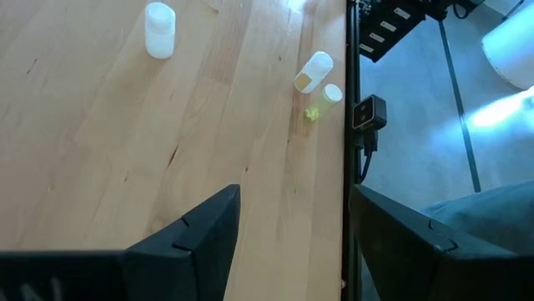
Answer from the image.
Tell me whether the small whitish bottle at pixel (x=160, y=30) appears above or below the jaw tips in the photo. above
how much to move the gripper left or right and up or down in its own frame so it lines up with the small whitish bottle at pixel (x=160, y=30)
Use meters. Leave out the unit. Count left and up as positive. [0.136, 0.082]
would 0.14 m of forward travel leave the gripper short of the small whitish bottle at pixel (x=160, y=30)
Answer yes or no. yes
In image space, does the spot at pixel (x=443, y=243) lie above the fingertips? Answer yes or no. no
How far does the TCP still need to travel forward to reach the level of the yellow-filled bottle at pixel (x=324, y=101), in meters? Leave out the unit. 0.267
